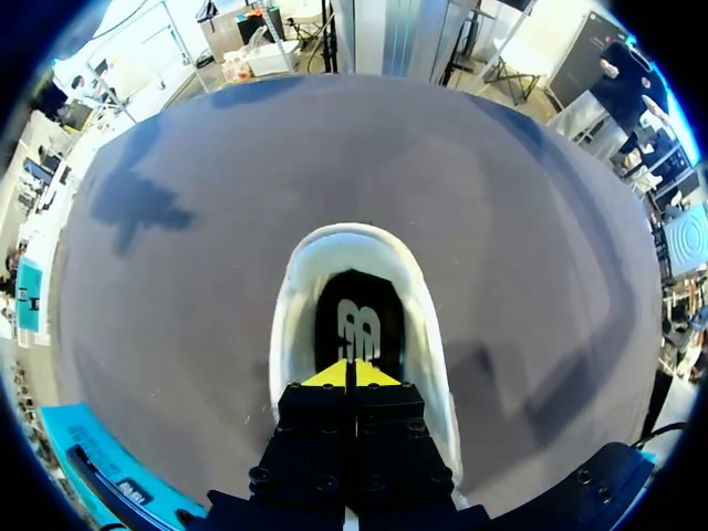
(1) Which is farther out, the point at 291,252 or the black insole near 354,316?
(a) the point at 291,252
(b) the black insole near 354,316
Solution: a
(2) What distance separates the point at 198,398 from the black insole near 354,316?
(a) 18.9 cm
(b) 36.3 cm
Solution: a
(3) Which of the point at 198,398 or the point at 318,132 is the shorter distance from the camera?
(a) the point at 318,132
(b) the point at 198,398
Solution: b
